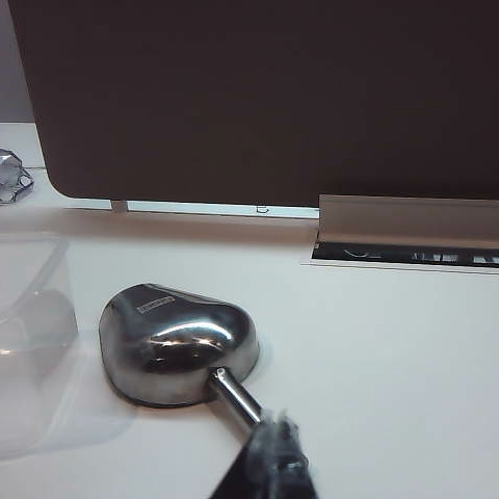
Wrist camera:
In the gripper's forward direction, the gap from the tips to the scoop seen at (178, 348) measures 20 cm.
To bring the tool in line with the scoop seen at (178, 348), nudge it left.
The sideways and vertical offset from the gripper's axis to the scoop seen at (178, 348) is 10 cm to the left and 16 cm down.
